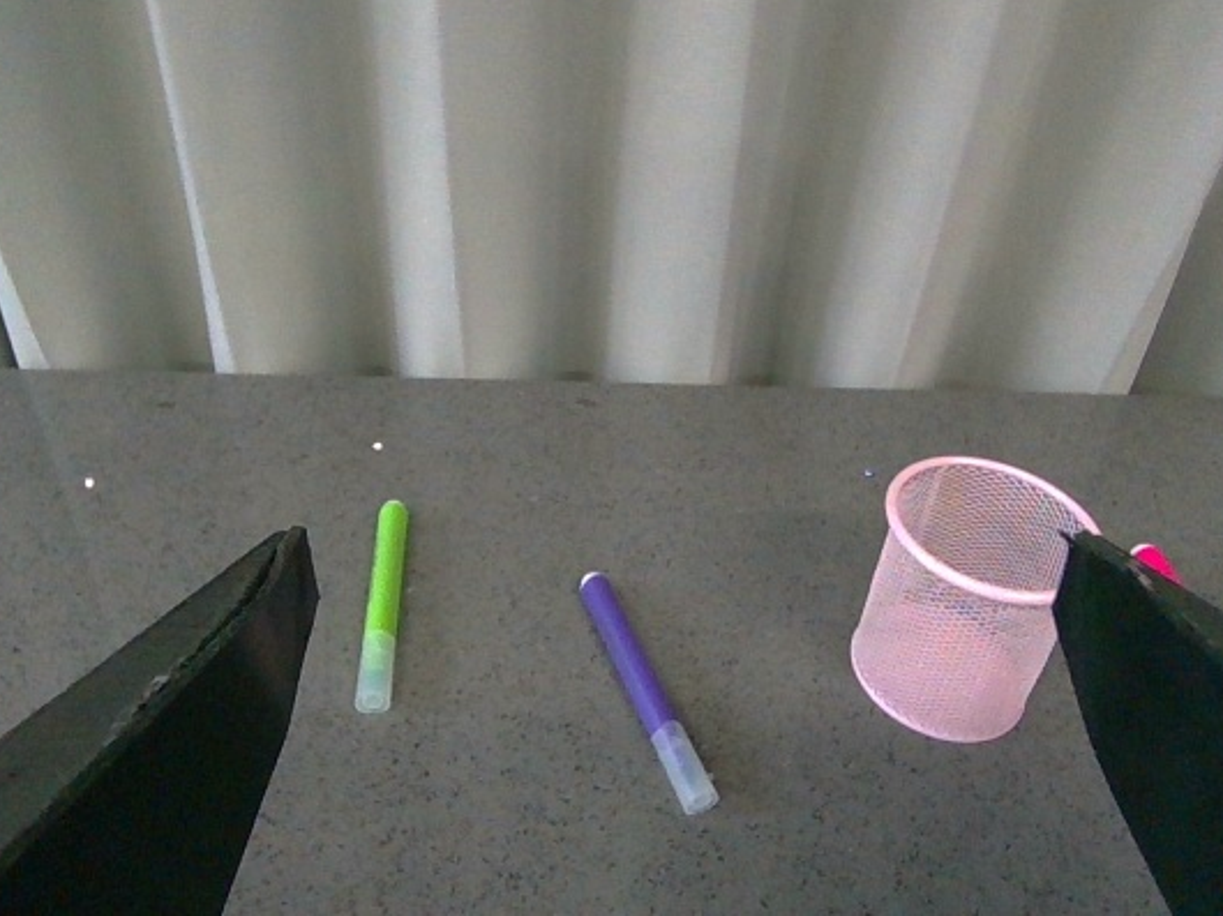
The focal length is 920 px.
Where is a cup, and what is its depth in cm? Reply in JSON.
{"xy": [954, 637], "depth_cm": 37.2}
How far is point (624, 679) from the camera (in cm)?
42.6
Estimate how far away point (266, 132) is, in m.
0.57
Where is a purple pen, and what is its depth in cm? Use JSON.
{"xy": [688, 776], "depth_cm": 37.6}
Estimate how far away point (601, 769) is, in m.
0.39
